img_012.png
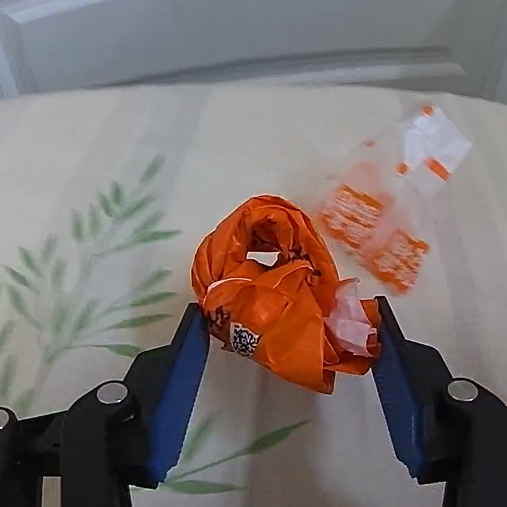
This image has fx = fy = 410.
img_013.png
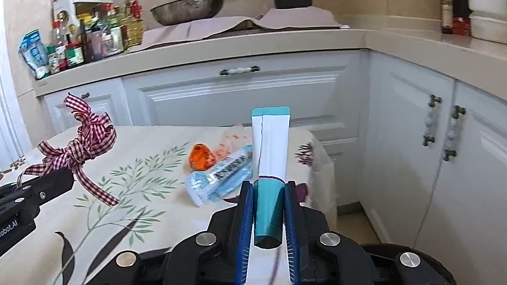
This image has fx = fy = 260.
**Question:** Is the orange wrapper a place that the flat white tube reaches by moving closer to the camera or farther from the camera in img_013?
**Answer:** farther

